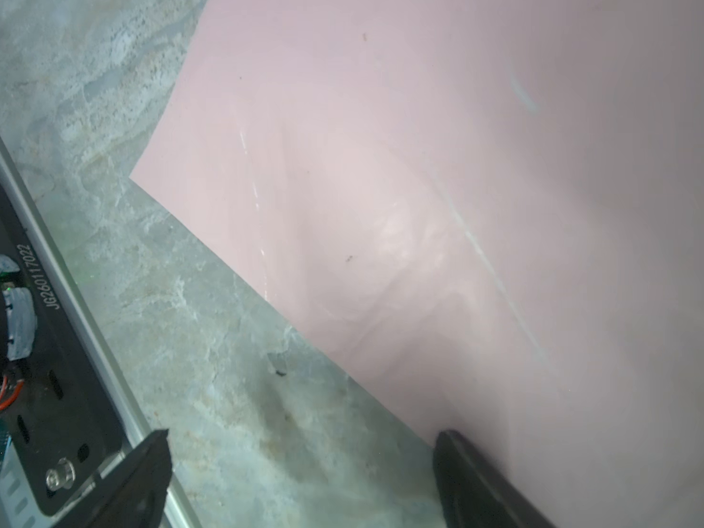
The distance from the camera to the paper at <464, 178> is 10.0 cm.
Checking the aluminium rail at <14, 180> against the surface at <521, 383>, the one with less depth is the surface at <521, 383>.
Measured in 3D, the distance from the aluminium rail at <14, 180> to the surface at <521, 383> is 26.5 cm.
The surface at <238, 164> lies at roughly 12.2 cm from the camera.
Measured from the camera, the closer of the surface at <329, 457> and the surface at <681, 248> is the surface at <681, 248>.
